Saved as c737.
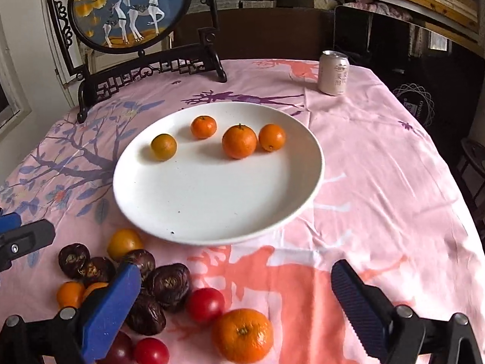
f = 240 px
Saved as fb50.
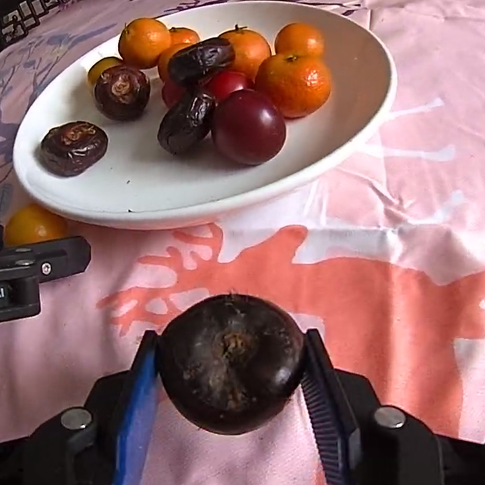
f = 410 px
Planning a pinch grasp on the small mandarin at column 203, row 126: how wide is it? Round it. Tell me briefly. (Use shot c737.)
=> The true width of the small mandarin at column 203, row 126 is 0.04 m.
